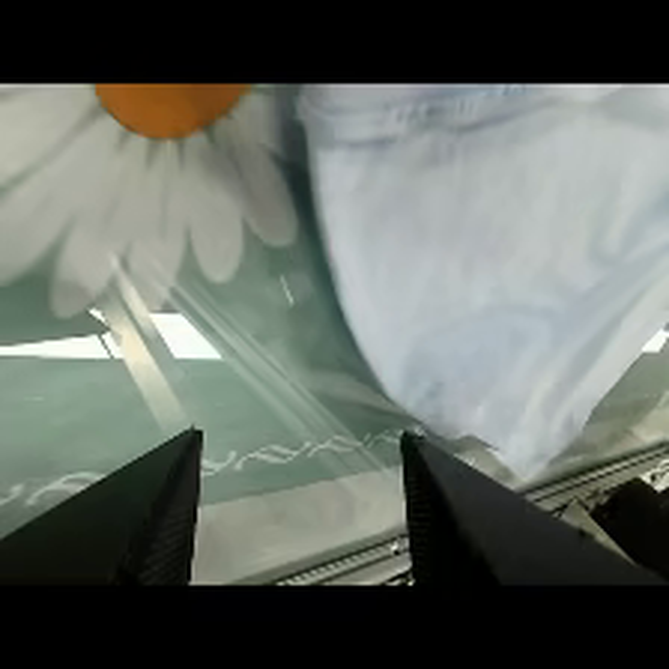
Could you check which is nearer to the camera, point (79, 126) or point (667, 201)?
point (79, 126)
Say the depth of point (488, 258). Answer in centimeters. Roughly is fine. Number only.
27
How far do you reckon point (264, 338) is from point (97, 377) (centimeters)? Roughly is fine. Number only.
5
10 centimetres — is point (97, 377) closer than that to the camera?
no
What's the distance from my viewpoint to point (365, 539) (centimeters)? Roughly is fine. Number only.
35
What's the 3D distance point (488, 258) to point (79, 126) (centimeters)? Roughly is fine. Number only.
17
